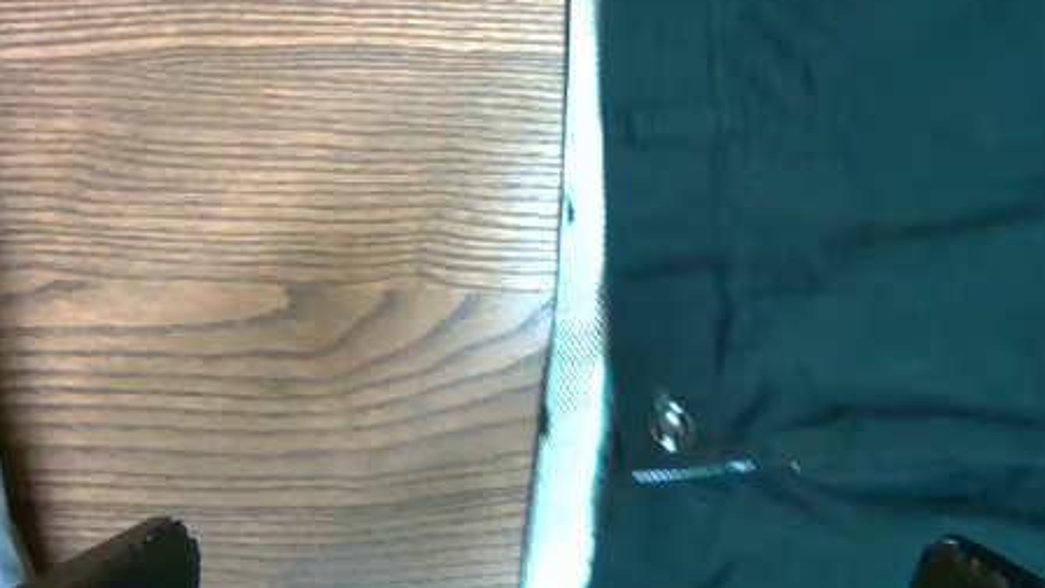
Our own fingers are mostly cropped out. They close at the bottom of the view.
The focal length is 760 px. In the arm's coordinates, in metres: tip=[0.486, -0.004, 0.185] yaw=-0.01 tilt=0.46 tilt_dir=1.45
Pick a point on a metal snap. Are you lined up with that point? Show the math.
Metal snap: pixel (668, 418)
Spot straight below the gripper: (528, 384)
Offset right in the image: about 0.053 m
Offset up in the image: about -0.012 m
Image right, in the arm's axes = (cos(yaw), sin(yaw)) = (cos(-0.01), sin(-0.01)) = (1.000, -0.010)
Image up, in the arm's axes = (-sin(yaw), cos(yaw)) = (0.010, 1.000)
Move = offset right * image right + offset up * image up = 0.053 * (1.000, -0.010) + (-0.012) * (0.010, 1.000) = (0.053, -0.013) m
New position = tip + move = (0.486, -0.004) + (0.053, -0.013) = (0.539, -0.017) m
Distance to move = sqrt(0.053^2 + (-0.013)^2) = 0.055 m
Lined up (within 0.02 m)? 0.055 >= 0.02, so no
